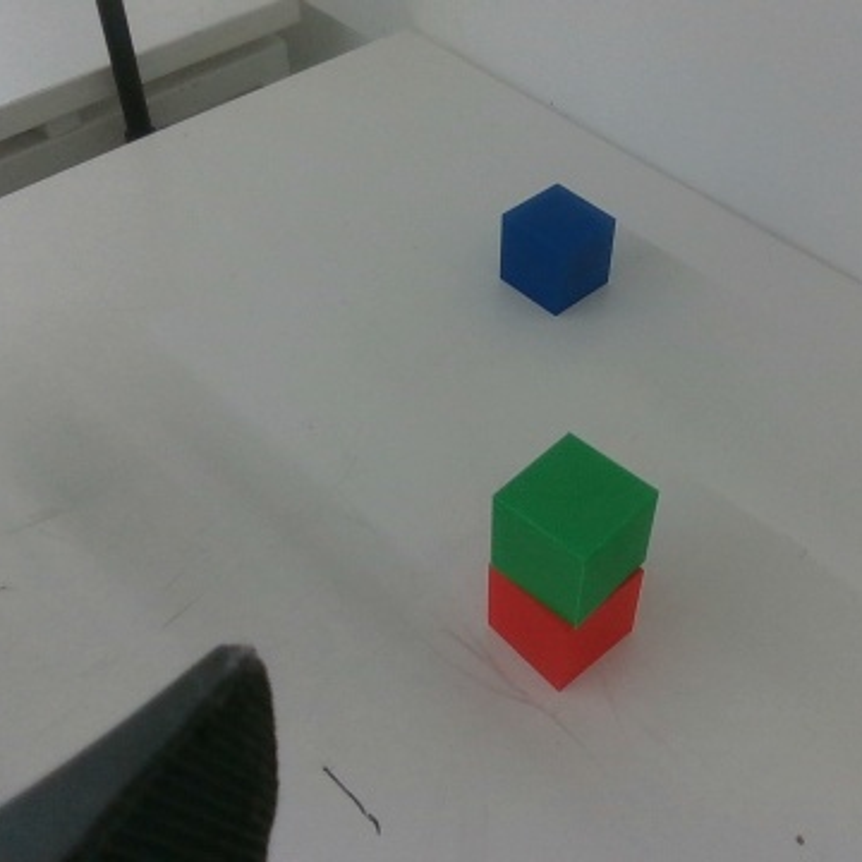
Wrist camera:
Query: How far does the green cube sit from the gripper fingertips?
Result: approximately 321 mm
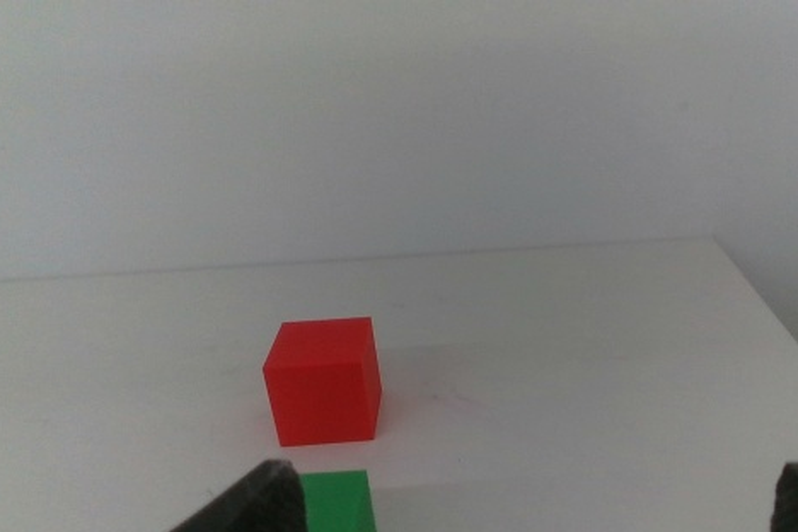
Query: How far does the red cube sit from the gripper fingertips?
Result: approximately 305 mm
